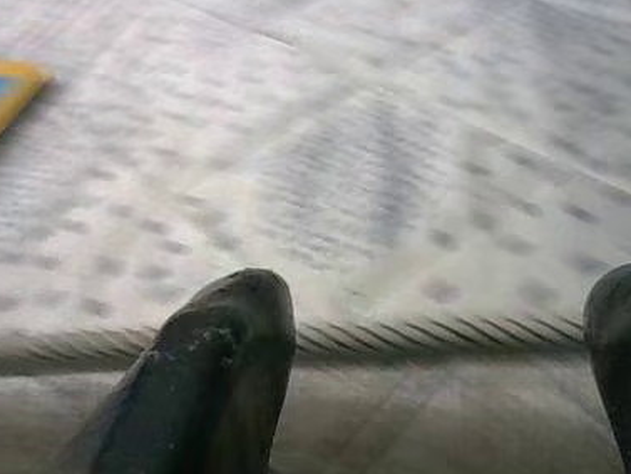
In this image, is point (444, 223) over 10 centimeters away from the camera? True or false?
True
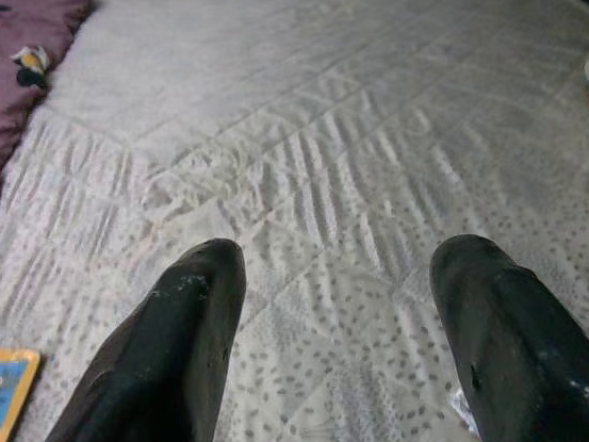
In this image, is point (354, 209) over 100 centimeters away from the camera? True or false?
False
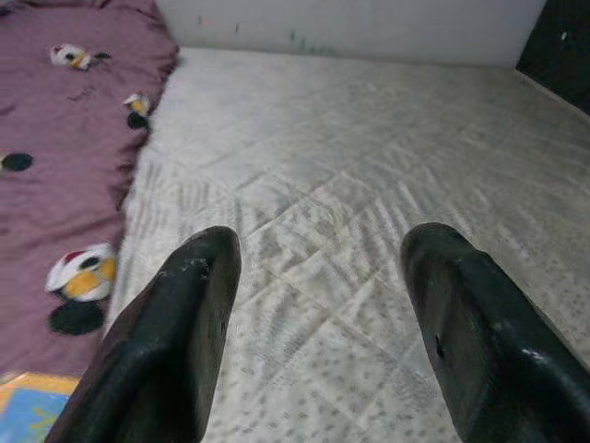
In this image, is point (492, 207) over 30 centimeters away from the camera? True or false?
True
